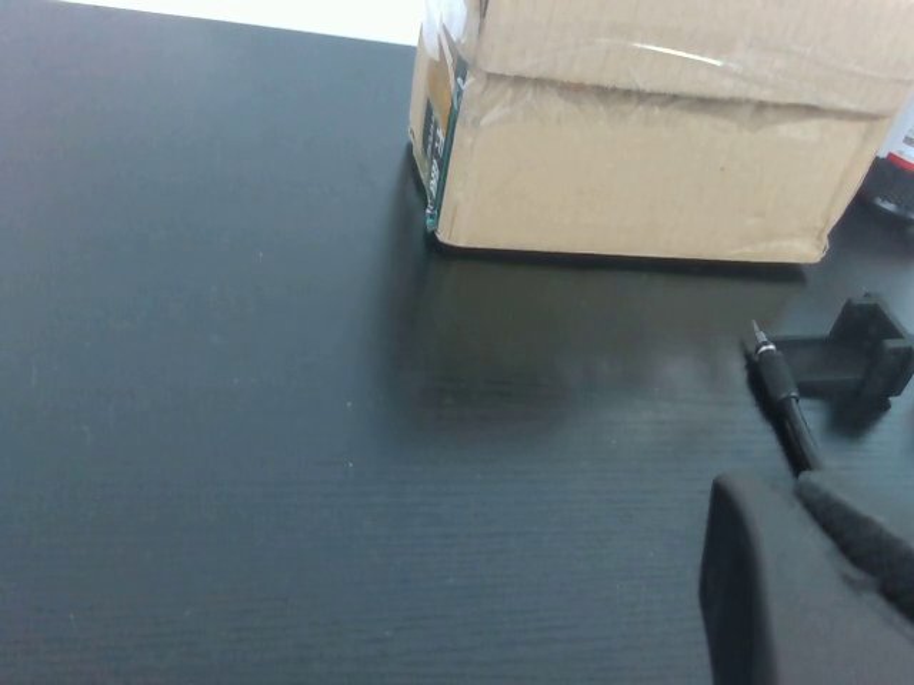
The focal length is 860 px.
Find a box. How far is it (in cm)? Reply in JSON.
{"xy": [690, 129], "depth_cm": 37.5}
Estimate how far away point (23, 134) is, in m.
0.42
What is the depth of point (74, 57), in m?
0.49
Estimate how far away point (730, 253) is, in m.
0.43
